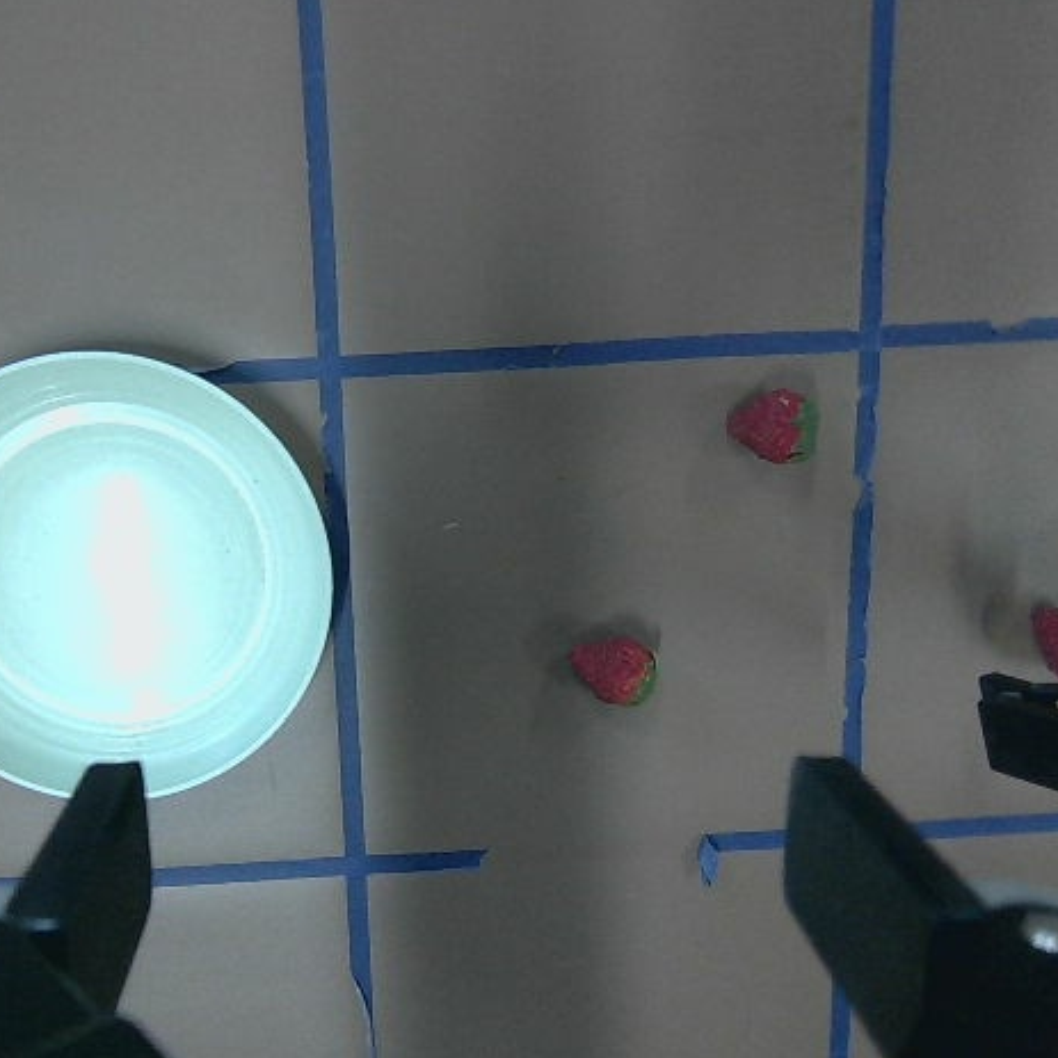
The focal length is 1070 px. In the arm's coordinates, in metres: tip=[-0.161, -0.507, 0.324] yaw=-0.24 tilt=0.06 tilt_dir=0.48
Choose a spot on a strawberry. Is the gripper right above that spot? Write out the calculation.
Strawberry: pixel (773, 421)
Spot straight below the gripper: (397, 498)
Error right in the picture: about 0.158 m
Error up in the picture: about 0.033 m
Picture right, in the arm's axes = (cos(yaw), sin(yaw)) = (cos(-0.24), sin(-0.24)) = (0.971, -0.238)
Picture up, in the arm's axes = (-sin(yaw), cos(yaw)) = (0.238, 0.971)
Move = error right * picture right + error up * picture up = 0.158 * (0.971, -0.238) + 0.033 * (0.238, 0.971) = (0.161, -0.006) m
New position = tip + move = (-0.161, -0.507) + (0.161, -0.006) = (0.000, -0.513) m
Length of the move = sqrt(0.161^2 + (-0.006)^2) = 0.161 m
Lined up (within 0.02 m)? 0.161 >= 0.02, so no
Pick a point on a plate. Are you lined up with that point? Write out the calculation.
Plate: pixel (99, 551)
Spot straight below the gripper: (397, 498)
Error right in the picture: about -0.132 m
Error up in the picture: about -0.021 m
Picture right, in the arm's axes = (cos(yaw), sin(yaw)) = (cos(-0.24), sin(-0.24)) = (0.971, -0.238)
Picture up, in the arm's axes = (-sin(yaw), cos(yaw)) = (0.238, 0.971)
Move = error right * picture right + error up * picture up = -0.132 * (0.971, -0.238) + (-0.021) * (0.238, 0.971) = (-0.133, 0.011) m
New position = tip + move = (-0.161, -0.507) + (-0.133, 0.011) = (-0.294, -0.496) m
Length of the move = sqrt((-0.133)^2 + 0.011^2) = 0.133 m
Lined up (within 0.02 m)? 0.133 >= 0.02, so no
